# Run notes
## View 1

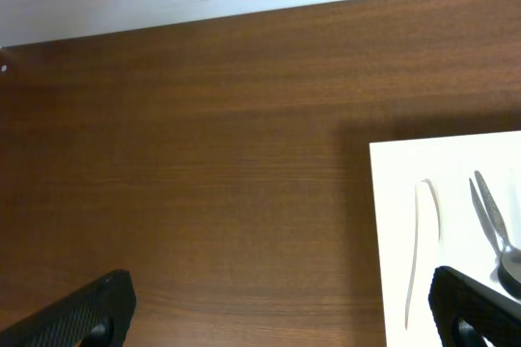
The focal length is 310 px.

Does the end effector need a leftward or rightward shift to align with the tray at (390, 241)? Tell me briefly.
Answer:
Looks like right.
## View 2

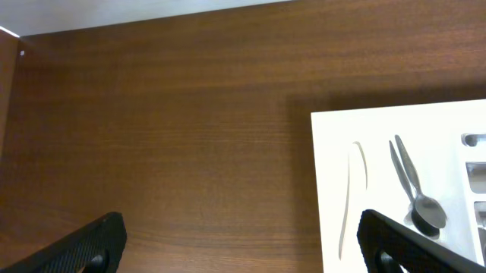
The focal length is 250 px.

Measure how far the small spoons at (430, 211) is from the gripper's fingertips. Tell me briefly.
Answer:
approx 353 millimetres
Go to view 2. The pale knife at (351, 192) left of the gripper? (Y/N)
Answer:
N
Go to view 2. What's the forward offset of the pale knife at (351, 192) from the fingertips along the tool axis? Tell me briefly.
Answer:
Roughly 219 millimetres.
